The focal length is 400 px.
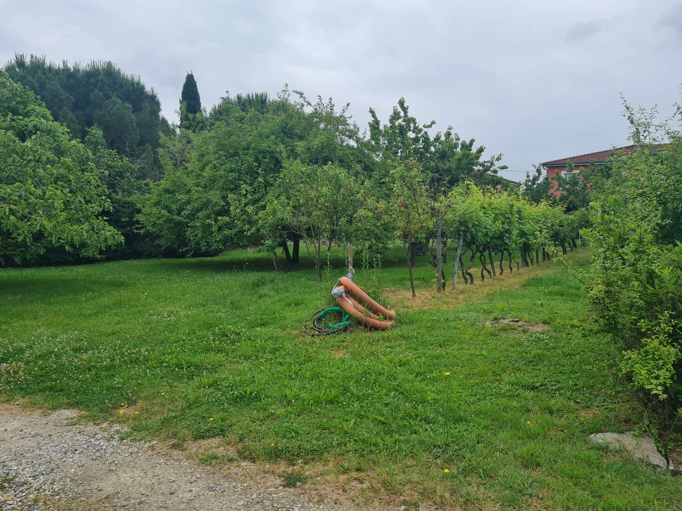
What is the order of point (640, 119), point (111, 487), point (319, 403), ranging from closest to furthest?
point (111, 487) < point (319, 403) < point (640, 119)

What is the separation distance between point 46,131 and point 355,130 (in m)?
12.8

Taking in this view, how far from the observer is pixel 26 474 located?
376 centimetres

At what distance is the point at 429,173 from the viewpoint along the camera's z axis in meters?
13.3

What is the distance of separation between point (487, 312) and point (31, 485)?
7.82 metres

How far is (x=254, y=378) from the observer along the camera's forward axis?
5660 mm

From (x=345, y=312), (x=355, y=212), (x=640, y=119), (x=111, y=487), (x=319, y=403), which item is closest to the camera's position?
(x=111, y=487)

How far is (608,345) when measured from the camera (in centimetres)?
586

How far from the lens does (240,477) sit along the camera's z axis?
365 centimetres

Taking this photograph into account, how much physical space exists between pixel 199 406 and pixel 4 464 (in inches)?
73.2

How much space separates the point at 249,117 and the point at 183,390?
55.5 ft

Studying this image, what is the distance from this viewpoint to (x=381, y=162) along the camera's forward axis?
20.0m

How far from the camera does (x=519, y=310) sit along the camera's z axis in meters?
8.64

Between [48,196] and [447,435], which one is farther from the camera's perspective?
[48,196]

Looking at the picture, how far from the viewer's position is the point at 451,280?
13.9 metres

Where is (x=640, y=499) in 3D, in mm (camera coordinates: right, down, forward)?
(2279, 1859, 3074)

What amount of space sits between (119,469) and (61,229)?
29.7 ft

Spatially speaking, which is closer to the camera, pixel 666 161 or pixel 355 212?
pixel 666 161

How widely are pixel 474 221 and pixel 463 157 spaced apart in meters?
11.5

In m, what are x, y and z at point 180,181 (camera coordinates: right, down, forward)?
(-7.41, -3.40, 18.62)

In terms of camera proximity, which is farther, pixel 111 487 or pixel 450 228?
pixel 450 228

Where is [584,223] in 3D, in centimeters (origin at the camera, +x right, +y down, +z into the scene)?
(1221, -161, 2025)

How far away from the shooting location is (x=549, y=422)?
4211 mm
